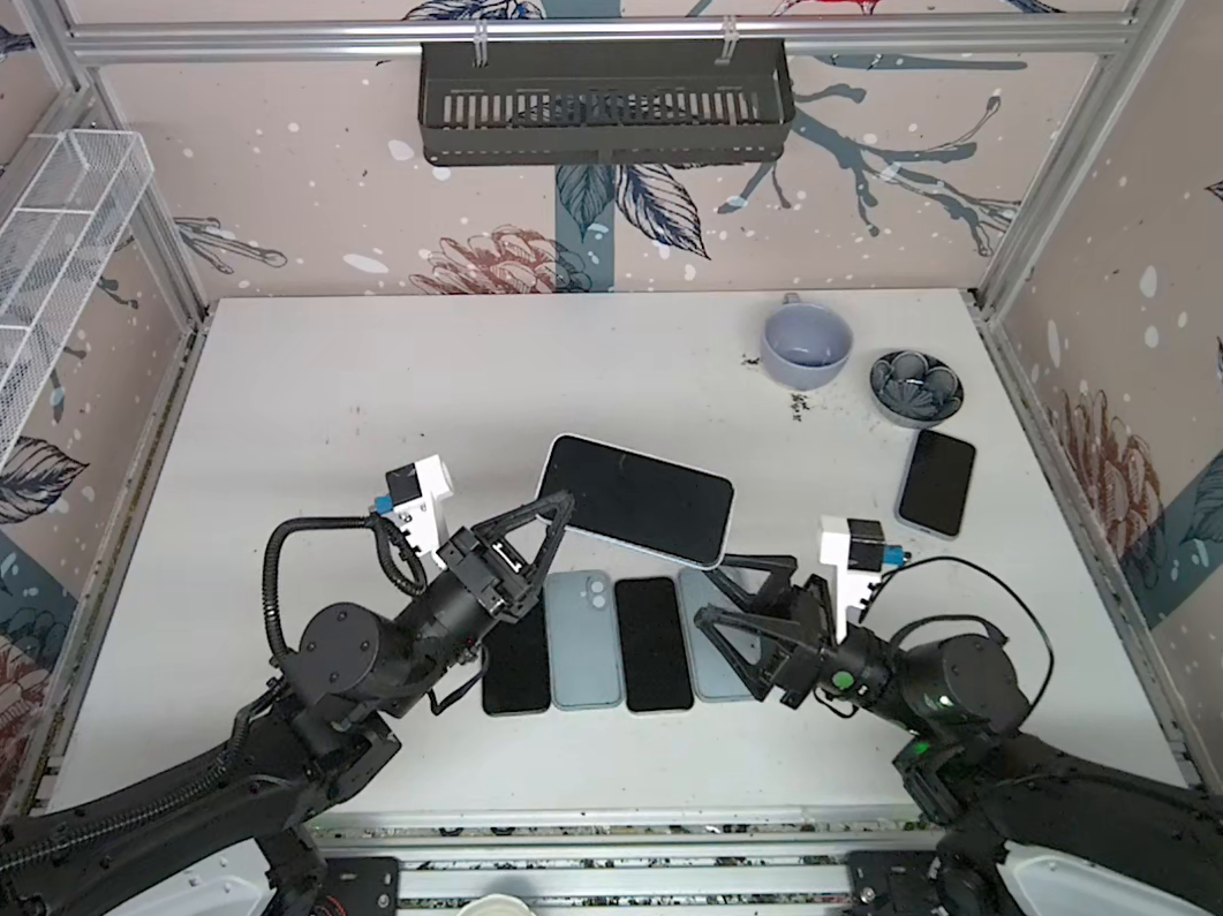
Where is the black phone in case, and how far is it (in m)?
(510, 686), 0.871 m
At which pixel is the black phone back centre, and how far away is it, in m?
(656, 670), 0.884 m
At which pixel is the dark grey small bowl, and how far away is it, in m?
(913, 387), 1.117 m
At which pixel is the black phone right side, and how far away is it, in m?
(936, 493), 1.017 m
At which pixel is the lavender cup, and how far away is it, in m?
(806, 346), 1.146 m
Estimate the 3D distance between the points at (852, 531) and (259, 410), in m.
0.798
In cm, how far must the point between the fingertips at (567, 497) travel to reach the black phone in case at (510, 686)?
31.7
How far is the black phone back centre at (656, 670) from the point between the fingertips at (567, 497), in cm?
32.7
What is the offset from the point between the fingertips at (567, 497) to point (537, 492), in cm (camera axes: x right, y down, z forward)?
-2.4, -0.4, 0.0
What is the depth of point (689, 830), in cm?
80.7
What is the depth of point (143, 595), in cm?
96.1
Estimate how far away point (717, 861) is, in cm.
77.9
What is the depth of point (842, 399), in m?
1.132
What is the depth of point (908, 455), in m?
1.062
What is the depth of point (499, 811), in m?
0.808
